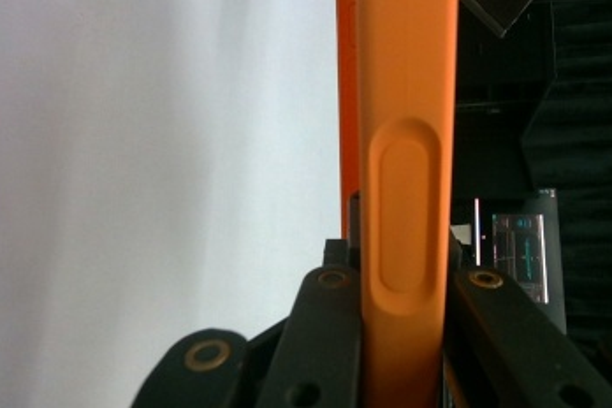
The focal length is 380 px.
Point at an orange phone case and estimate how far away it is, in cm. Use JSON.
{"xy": [407, 16], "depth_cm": 4.7}
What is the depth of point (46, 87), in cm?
11.1
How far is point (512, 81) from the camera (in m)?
1.498
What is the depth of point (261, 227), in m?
0.238
